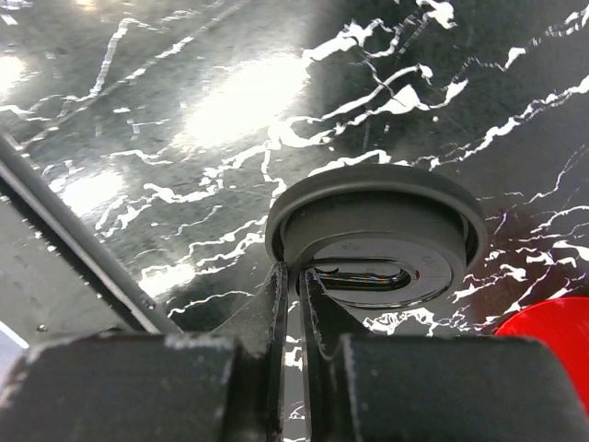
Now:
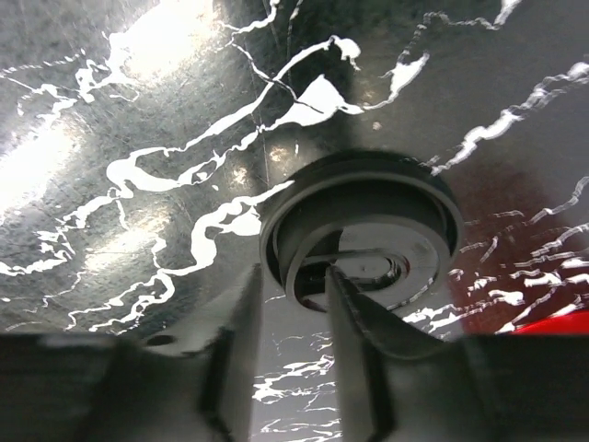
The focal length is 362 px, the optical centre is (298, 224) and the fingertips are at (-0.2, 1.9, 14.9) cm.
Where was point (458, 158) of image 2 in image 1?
[482, 147]
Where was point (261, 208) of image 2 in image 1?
[355, 168]
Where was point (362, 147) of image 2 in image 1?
[424, 132]
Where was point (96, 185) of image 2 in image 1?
[258, 137]
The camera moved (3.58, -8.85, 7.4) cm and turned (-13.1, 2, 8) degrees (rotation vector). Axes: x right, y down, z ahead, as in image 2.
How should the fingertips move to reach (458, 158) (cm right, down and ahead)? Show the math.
In image 1: (482, 147)
Lens distortion: small
With the camera's turn undone = (482, 147) rotated by (13.1, -2, -8) degrees = (462, 30)
Parallax in y = 30 − 158 = -128 px
Pixels from centre = 30 − 224 = -194 px
Depth = (focal length × move down − pixels from centre × move ahead) / parallax = (362 × (-8.85) − (-194) × 7.4) / (-128) = (-3203.7 − (-1435.6)) / (-128) = -1768.1 / (-128) = 13.8 cm
Right of the camera = (x − centre x) × depth / focal length = (458 − 298) × 13.8 / 362 = 6.1 cm
Down from the camera = (y − centre y) × depth / focal length = (158 − 224) × 13.8 / 362 = -2.5 cm
Offset = (right, down, depth) − fingertips = (6.1, -2.5, 13.8) − (-0.2, 1.9, 14.9) = (6.3, -4.4, -1.1) cm
Between the fingers? no
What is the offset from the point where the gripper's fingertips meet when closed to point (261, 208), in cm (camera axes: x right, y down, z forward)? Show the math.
In image 1: (355, 168)
Lens distortion: small
With the camera's turn undone = (355, 168) rotated by (13.1, -2, -8) degrees = (331, 72)
Parallax in y = 72 − 208 = -136 px
Pixels from centre = 72 − 224 = -152 px
Depth = (focal length × move down − pixels from centre × move ahead) / parallax = (362 × (-8.85) − (-152) × 7.4) / (-136) = (-3203.7 − (-1124.8)) / (-136) = -2078.9 / (-136) = 15.3 cm
Right of the camera = (x − centre x) × depth / focal length = (261 − 298) × 15.3 / 362 = -1.6 cm
Down from the camera = (y − centre y) × depth / focal length = (208 − 224) × 15.3 / 362 = -0.7 cm
Offset = (right, down, depth) − fingertips = (-1.6, -0.7, 15.3) − (-0.2, 1.9, 14.9) = (-1.4, -2.6, 0.4) cm
Between the fingers? no
